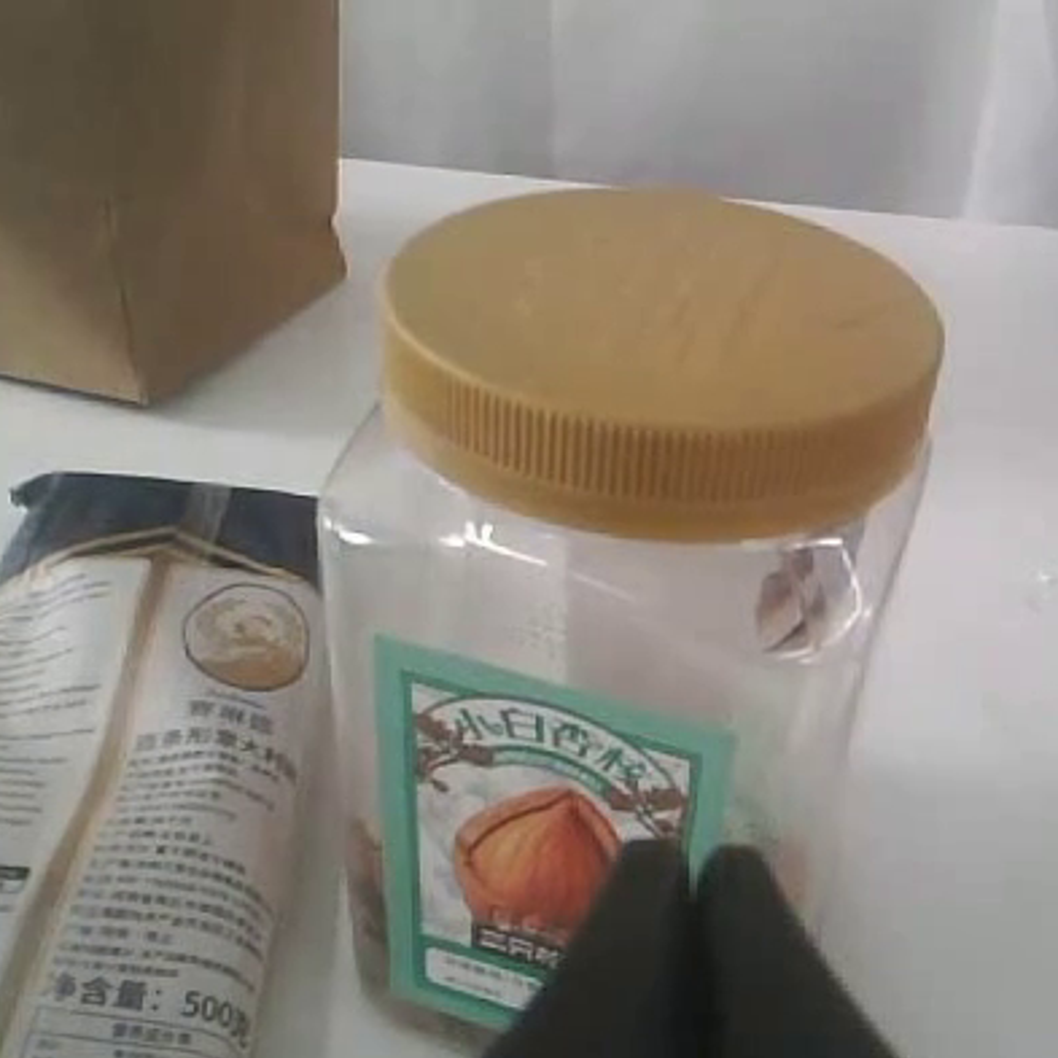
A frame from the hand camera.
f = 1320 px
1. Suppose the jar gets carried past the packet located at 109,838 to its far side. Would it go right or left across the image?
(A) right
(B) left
B
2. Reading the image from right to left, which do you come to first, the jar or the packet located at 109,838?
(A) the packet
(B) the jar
B
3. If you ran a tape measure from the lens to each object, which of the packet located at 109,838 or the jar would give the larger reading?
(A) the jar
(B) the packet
B
